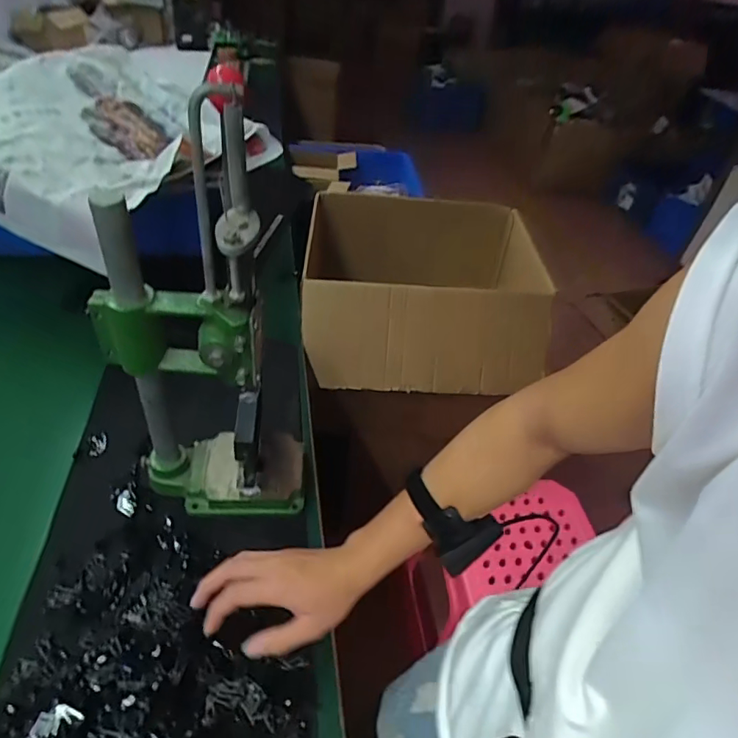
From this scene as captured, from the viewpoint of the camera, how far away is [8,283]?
922mm

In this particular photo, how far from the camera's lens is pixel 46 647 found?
19.70 inches

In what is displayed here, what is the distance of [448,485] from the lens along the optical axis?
460mm

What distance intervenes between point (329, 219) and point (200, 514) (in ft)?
2.72

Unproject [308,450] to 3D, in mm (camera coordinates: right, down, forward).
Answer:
(-89, 120, 744)

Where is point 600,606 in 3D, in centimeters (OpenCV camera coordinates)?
(15.1, 15.5, 33.2)

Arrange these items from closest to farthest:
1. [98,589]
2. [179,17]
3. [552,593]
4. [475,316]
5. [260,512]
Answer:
1. [552,593]
2. [98,589]
3. [260,512]
4. [475,316]
5. [179,17]

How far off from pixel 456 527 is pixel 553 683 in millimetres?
146

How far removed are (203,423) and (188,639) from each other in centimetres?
42.0

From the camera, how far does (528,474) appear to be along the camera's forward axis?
1.472ft

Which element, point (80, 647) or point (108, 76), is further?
point (108, 76)

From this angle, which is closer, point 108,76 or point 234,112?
point 234,112

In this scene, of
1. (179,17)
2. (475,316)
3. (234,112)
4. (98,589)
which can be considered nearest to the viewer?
(234,112)

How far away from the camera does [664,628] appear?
0.27 m

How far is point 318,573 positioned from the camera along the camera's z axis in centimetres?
47.6

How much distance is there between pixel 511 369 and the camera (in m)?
0.95

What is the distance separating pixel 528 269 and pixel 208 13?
163.0 cm

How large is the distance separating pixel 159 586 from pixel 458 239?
1.13 meters

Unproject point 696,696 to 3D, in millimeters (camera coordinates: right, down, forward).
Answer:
(157, 157, 245)

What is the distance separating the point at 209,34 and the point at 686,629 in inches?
96.39

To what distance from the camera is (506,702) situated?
1.355 ft

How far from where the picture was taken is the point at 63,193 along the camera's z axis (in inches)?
28.83

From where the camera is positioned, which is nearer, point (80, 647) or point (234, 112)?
point (234, 112)
